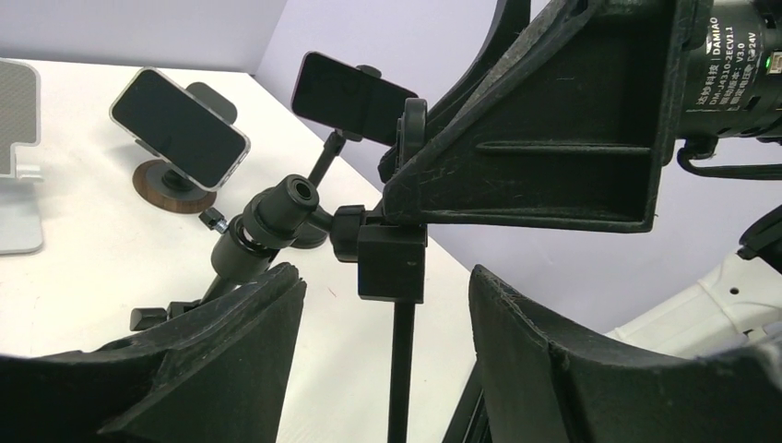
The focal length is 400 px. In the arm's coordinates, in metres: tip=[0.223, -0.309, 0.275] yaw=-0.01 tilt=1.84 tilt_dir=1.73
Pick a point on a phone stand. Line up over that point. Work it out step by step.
Phone stand: pixel (20, 85)
Where the gripper would land: (383, 270)
Gap right in the picture ≈ -0.268 m
Gap up in the picture ≈ 0.217 m
Picture right, in the arm's axes = (cos(yaw), sin(yaw)) = (cos(-0.01), sin(-0.01)) = (1.000, -0.010)
Picture up, in the arm's axes = (-sin(yaw), cos(yaw)) = (0.010, 1.000)
Move = gap right × picture right + gap up × picture up = -0.268 × (1.000, -0.010) + 0.217 × (0.010, 1.000) = (-0.266, 0.220) m
Goal = tip + move = (0.223, -0.309) + (-0.266, 0.220) = (-0.043, -0.089) m
Distance to move = √((-0.266)² + 0.220²) = 0.345 m
Already lined up (within 0.02 m)? 0.345 ≥ 0.02, so no
